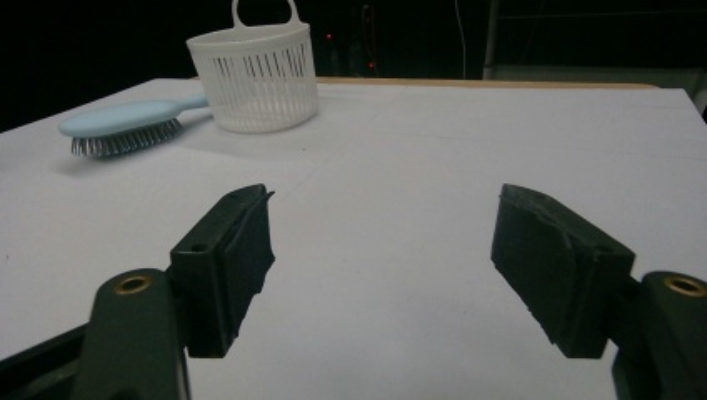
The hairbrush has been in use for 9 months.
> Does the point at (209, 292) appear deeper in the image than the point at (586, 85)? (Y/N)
N
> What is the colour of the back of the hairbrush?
The back of the hairbrush is light blue.
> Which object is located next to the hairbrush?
A plastic basket is next to the hairbrush.
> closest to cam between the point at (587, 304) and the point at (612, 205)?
the point at (587, 304)
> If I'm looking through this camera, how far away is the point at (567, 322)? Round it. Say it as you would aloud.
seven centimetres
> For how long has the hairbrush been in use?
The hairbrush has been in use for 9 months.
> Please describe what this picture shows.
The picture shows a hairbrush and a slotted plastic basket on a white surface, with the two dark jaws of a gripper in the foreground.
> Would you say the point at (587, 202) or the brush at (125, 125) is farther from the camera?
the brush at (125, 125)
